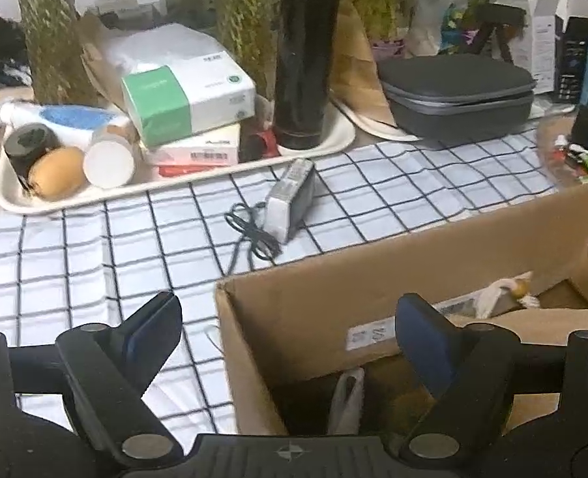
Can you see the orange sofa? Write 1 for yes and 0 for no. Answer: 0
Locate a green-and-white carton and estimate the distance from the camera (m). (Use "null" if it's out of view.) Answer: x=186, y=95, 0.482 m
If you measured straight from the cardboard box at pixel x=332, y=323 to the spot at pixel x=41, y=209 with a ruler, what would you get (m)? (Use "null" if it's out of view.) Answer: About 0.355 m.
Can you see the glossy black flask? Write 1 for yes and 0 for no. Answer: 1
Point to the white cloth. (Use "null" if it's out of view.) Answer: x=136, y=239
